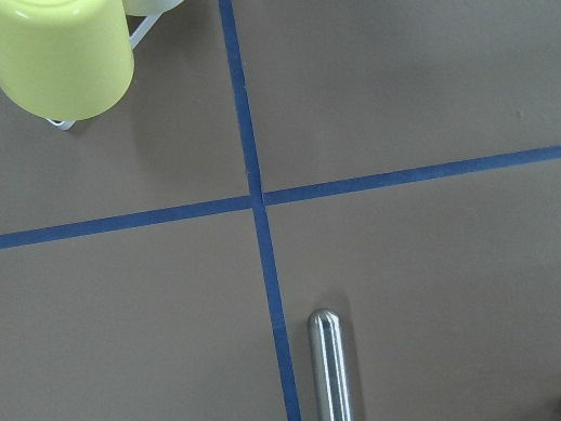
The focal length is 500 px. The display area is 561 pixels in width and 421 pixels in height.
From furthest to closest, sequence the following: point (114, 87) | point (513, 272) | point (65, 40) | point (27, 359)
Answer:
point (513, 272), point (27, 359), point (114, 87), point (65, 40)

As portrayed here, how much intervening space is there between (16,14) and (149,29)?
0.515 ft

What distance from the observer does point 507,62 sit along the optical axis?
388mm

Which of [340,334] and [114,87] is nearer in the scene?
[114,87]

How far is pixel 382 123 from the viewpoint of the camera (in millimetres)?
376

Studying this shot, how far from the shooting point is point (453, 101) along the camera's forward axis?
38.2 cm

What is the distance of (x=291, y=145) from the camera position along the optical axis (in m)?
0.368

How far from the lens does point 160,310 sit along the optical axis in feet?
1.152

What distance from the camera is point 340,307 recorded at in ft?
1.192

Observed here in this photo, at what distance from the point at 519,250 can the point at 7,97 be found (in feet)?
1.268

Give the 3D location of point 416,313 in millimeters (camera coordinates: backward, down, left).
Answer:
(-368, 75, -99)

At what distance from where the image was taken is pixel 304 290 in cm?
36.2

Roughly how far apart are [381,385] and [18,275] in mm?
269

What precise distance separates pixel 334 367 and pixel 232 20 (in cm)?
25.9

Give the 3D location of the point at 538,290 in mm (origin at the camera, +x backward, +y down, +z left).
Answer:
(-378, 59, -191)

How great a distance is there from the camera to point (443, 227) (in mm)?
375

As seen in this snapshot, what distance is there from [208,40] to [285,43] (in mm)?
56

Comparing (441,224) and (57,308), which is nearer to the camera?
(57,308)

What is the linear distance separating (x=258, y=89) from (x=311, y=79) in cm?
4.0

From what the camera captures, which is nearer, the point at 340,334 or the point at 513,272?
the point at 340,334

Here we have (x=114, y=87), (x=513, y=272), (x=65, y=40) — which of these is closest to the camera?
(x=65, y=40)

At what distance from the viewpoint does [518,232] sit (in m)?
0.380

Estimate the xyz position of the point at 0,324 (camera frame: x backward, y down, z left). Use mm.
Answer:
(-340, 79, 194)
